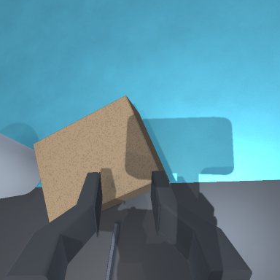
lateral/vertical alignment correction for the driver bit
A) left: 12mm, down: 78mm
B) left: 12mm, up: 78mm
A
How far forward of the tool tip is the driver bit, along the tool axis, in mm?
5mm.
